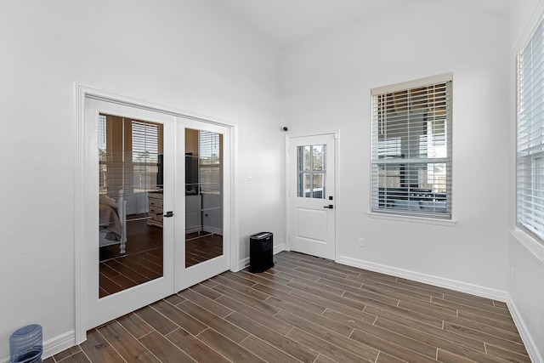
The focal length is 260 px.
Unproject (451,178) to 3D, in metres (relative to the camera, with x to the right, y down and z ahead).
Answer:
(2.18, -0.04, 3.20)

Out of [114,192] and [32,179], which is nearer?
[32,179]

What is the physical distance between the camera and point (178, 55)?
3.04 meters

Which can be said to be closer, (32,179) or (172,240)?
(32,179)

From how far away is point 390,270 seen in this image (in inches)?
144

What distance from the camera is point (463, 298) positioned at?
2.97 metres

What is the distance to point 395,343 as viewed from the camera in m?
2.20

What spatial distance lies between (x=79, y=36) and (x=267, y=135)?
2.68 metres

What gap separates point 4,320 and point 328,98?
4.29m

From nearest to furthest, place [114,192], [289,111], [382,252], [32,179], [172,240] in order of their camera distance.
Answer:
[32,179] < [114,192] < [172,240] < [382,252] < [289,111]

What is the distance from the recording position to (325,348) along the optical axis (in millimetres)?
2156

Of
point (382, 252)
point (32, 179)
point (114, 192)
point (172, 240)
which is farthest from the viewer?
point (382, 252)

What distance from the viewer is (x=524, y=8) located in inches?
89.3

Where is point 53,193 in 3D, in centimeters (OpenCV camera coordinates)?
(-176, 10, 213)

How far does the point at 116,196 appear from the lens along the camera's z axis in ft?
8.59

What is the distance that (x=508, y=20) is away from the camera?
9.16 ft

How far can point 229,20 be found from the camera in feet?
12.1

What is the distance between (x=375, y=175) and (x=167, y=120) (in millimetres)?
2873

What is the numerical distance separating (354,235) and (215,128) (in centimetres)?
256

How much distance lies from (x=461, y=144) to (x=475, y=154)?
0.18 m

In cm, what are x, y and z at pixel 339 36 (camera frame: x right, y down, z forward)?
(104, -224, 408)

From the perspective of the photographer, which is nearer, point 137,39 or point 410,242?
point 137,39

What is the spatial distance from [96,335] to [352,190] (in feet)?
11.3
